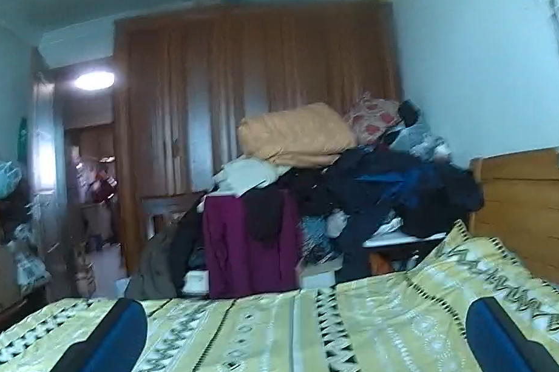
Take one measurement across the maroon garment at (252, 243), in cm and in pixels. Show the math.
True span ≈ 46.9 cm
Edge pixels: (204, 247), (300, 240)
Apparent span = √((300 − 204)² + (247 − 240)²) = 96 px
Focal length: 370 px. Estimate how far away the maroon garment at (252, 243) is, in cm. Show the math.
Depth = focal length × true span / apparent span = 370 × 46.9 / 96 = 180.8 cm
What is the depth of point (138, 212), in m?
2.217
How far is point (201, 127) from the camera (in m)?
2.243
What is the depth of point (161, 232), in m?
2.111
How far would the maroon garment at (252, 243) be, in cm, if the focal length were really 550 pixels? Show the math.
Depth = focal length × true span / apparent span = 550 × 46.9 / 96 = 268.7 cm
